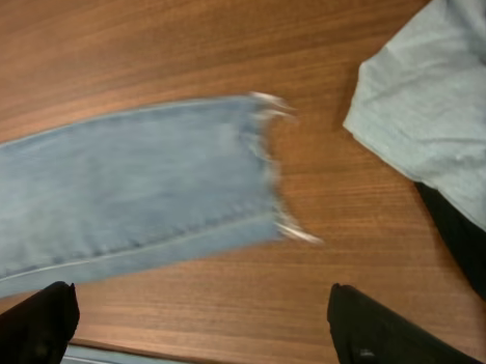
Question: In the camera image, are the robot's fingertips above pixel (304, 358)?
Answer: yes

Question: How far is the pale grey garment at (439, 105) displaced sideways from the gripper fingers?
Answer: right 157mm

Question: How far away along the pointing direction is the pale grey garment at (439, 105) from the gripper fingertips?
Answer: about 152mm

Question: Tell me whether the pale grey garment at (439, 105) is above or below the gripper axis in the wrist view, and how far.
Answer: up 22mm

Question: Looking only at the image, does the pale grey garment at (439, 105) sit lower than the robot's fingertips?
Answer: no

